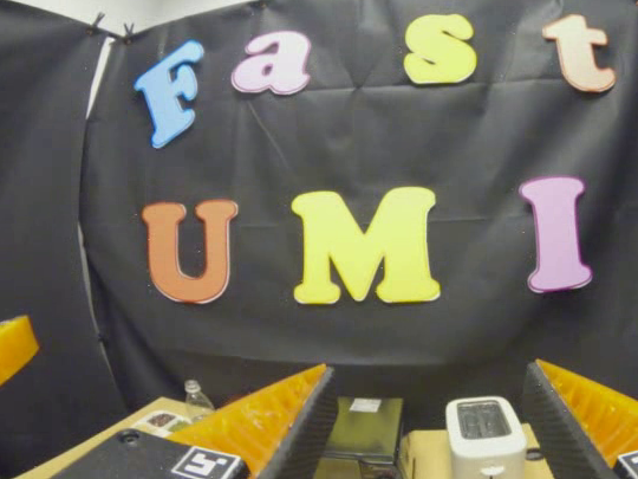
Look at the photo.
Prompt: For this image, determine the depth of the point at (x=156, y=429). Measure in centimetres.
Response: 80.1

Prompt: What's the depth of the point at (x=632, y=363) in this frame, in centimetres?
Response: 67.7

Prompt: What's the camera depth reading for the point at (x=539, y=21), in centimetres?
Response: 79.4

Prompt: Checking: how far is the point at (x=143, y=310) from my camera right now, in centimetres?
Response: 108.0

